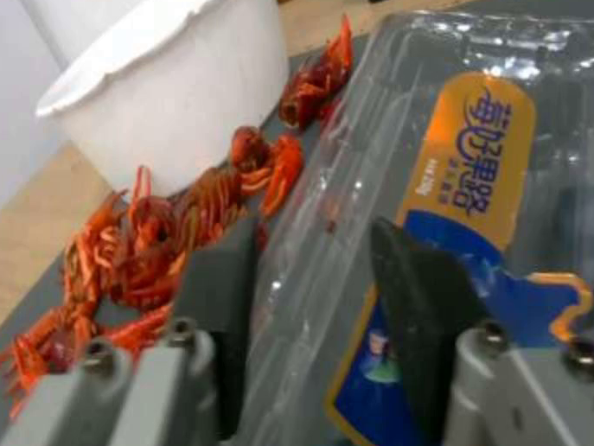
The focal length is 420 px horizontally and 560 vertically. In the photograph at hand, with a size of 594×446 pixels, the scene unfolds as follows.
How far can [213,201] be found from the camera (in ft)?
0.81

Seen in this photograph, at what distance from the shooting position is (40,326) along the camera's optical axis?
27.8 centimetres

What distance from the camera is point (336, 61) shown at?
0.33m

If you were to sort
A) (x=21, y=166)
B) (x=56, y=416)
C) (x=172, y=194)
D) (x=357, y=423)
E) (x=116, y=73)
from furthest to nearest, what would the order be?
(x=21, y=166)
(x=172, y=194)
(x=116, y=73)
(x=357, y=423)
(x=56, y=416)

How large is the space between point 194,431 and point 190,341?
0.01 metres

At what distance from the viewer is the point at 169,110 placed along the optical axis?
29.5 centimetres

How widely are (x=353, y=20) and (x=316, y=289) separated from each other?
28.5 cm

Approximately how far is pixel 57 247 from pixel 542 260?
40.7cm

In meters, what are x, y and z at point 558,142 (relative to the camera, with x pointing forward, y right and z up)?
(0.189, 0.115, 0.026)

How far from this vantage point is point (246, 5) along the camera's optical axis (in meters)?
0.31

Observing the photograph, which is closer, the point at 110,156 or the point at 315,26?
the point at 110,156

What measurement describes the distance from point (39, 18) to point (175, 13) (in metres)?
0.76

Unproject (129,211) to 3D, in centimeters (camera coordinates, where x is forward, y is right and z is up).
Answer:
(30.0, -12.2, 0.6)

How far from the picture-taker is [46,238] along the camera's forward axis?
43.4cm

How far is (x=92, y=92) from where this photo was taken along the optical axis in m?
0.28

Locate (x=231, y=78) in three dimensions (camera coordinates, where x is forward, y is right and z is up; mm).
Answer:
(311, -49, 80)

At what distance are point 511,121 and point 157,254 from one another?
18.8cm

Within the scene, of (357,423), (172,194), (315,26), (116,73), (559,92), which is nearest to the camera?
(357,423)

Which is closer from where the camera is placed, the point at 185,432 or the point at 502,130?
the point at 185,432

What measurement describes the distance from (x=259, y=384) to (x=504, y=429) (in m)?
0.11

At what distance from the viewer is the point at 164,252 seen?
248 mm

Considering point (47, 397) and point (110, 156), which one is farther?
point (110, 156)

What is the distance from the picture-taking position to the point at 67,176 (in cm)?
54.5
